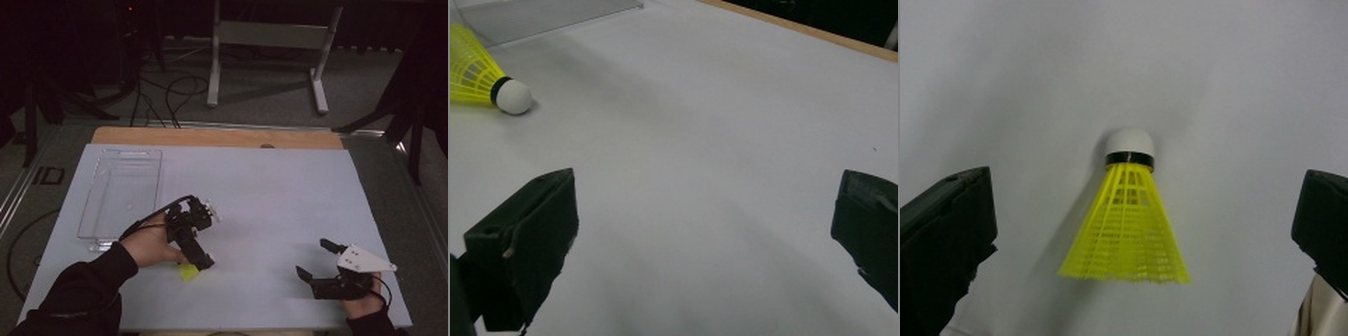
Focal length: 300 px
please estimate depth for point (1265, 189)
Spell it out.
Nineteen centimetres.
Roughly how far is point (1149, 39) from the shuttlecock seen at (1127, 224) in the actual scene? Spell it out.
Eleven centimetres.
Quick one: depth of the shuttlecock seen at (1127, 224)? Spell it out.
Fifteen centimetres.
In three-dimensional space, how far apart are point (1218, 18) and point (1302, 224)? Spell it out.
Fifteen centimetres.
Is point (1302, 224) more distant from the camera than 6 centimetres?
Yes.
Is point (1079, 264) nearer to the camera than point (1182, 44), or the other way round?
Point (1079, 264).
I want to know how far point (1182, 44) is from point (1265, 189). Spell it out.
Ten centimetres.
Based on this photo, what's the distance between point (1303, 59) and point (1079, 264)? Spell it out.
Eighteen centimetres.
